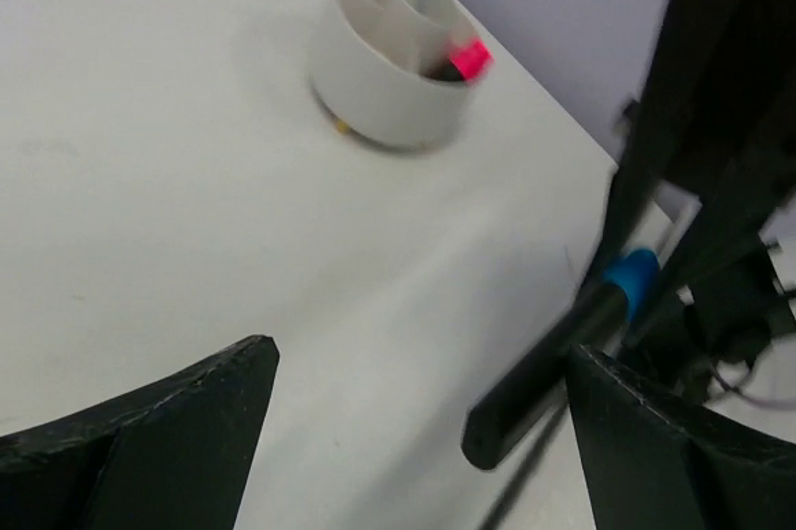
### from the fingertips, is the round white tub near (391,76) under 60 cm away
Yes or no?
yes

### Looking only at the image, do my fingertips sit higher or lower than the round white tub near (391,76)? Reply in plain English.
The fingertips are lower in the image.

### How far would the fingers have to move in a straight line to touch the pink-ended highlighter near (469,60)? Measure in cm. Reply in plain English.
Distance from the fingertips to the pink-ended highlighter near (469,60): 39.1 cm.

